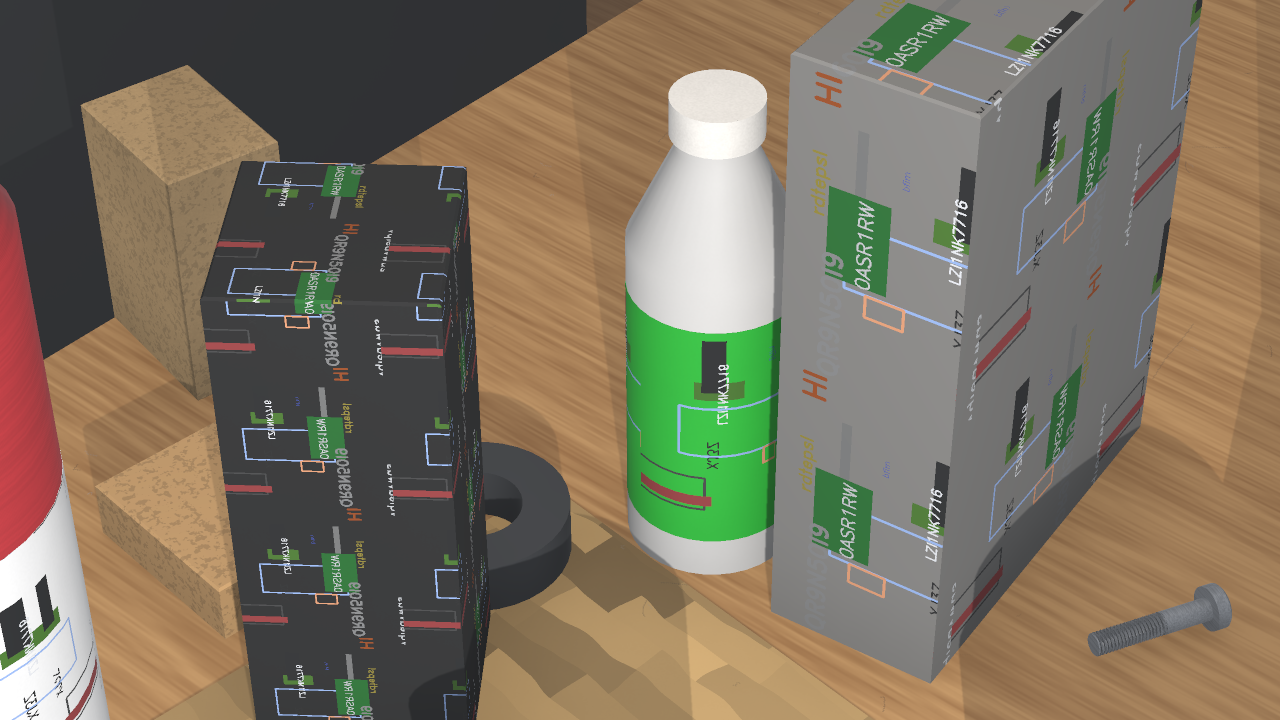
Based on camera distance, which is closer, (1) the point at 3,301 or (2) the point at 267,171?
(1) the point at 3,301

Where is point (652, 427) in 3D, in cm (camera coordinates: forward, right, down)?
(86.3, 0.4, 2.2)

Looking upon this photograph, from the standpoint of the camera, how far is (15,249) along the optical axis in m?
0.644

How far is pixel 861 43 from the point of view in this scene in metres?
0.746

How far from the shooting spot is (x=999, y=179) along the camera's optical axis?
2.444 feet

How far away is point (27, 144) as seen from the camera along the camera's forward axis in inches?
50.26

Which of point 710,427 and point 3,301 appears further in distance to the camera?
point 710,427

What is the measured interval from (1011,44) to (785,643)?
0.224 metres

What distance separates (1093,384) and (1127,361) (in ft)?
0.096

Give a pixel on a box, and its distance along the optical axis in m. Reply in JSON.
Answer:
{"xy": [167, 205], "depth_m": 0.913}

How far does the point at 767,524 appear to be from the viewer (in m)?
0.887

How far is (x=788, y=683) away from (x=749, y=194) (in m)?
0.159

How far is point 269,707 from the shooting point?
2.667 feet

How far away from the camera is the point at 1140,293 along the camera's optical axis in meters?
0.894

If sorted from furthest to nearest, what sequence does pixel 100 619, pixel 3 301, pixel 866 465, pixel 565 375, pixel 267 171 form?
pixel 565 375, pixel 100 619, pixel 866 465, pixel 267 171, pixel 3 301

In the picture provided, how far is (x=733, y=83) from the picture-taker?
2.668 feet

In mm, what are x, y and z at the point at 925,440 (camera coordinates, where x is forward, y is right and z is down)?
(794, 85, 24)

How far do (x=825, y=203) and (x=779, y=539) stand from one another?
0.447 ft
